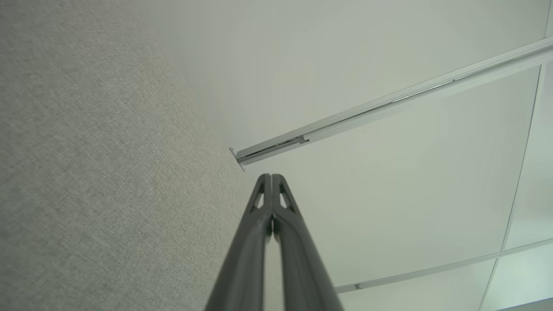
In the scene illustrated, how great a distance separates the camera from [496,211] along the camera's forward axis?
93.8 cm

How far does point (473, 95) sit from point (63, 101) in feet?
3.210

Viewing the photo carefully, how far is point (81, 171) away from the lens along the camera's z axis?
0.151 metres

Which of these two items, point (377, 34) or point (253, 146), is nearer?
point (377, 34)

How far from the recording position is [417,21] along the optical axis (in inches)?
22.07

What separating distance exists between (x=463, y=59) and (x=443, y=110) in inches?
6.33

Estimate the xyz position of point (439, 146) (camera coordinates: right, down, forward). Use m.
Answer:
(0.602, -0.071, 0.767)

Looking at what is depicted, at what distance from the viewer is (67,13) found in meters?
0.187

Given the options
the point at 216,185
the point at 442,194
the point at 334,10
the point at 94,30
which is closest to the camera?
the point at 94,30

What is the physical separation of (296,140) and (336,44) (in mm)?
319

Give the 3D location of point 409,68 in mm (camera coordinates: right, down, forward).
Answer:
(401, -294, 628)

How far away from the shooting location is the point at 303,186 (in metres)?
0.855

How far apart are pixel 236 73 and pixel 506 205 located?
51.30 inches

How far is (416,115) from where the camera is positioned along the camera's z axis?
27.74 inches

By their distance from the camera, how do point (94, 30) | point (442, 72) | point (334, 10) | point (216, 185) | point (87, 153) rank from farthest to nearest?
point (442, 72)
point (334, 10)
point (216, 185)
point (94, 30)
point (87, 153)

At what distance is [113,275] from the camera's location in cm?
14.7

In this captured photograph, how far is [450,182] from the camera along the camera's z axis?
85.3 centimetres

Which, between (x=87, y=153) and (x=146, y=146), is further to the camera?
(x=146, y=146)

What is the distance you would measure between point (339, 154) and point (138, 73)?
665 millimetres

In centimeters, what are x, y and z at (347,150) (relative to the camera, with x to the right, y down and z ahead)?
(25.7, -5.4, 77.3)

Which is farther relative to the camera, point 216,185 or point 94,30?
point 216,185

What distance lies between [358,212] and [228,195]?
74.2 cm

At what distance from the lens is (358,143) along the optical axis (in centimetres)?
75.8
